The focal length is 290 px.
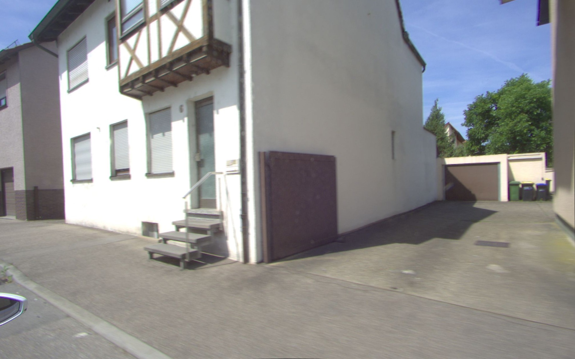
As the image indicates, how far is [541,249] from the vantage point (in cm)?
577

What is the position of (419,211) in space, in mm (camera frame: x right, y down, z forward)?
(5617, 1101, 12513)

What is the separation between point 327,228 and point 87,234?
618 cm

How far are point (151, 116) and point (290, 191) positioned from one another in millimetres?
3951

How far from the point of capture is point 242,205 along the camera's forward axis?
4.88 meters

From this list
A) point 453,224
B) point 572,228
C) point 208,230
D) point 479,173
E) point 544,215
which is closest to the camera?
point 208,230

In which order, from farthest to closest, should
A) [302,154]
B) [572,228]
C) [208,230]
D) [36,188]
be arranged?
1. [36,188]
2. [572,228]
3. [302,154]
4. [208,230]

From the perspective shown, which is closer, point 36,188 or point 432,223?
point 432,223

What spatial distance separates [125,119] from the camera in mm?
7555

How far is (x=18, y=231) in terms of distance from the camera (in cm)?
866

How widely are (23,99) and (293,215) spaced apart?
43.3 feet

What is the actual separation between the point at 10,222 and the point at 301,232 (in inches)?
475

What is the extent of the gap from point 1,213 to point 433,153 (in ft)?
74.4

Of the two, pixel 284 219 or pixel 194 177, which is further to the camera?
pixel 194 177

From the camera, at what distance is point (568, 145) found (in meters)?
6.65

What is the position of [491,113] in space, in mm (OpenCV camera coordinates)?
(23068, -7847, 33361)

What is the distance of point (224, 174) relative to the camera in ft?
17.2

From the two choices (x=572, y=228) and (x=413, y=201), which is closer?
(x=572, y=228)

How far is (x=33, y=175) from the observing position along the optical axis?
12.1 metres

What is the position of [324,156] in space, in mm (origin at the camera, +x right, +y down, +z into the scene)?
(797, -611, 6456)

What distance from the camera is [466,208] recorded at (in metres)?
13.6

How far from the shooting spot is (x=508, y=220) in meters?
10.1

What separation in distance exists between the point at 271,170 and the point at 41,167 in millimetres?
11988
